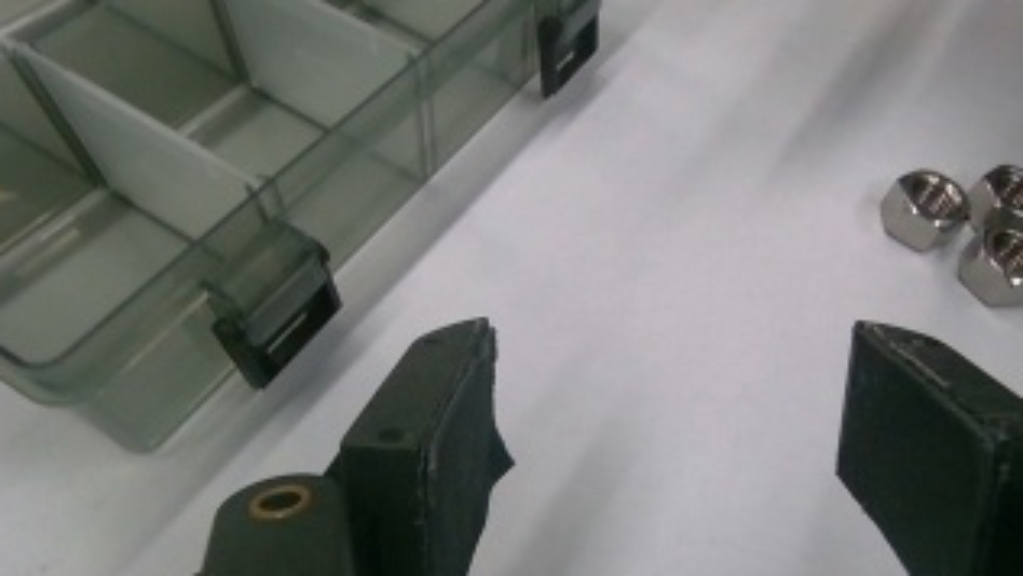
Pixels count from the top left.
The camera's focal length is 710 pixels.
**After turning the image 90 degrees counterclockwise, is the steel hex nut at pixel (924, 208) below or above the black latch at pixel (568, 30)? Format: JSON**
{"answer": "above"}

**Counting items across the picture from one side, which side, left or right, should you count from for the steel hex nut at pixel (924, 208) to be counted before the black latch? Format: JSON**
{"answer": "right"}

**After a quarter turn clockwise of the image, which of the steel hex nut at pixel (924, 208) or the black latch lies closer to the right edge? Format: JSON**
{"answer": "the black latch"}

